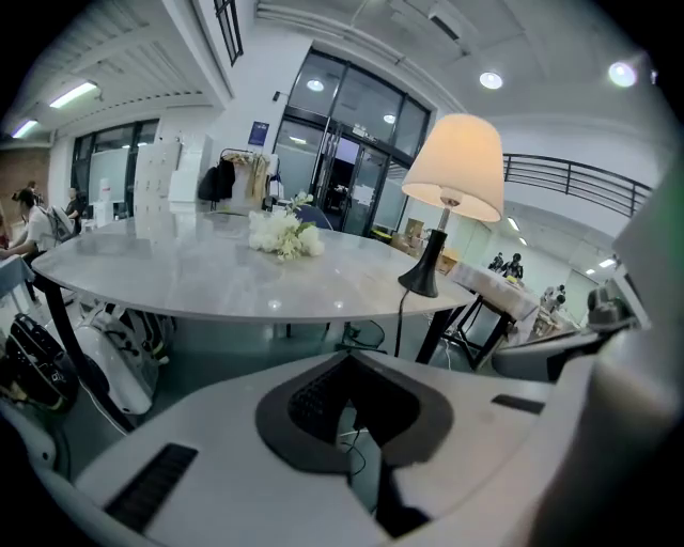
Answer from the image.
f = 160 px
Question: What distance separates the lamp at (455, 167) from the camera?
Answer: 20.1 cm

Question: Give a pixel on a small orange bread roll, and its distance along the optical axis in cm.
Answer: No small orange bread roll in view, so I can't say.

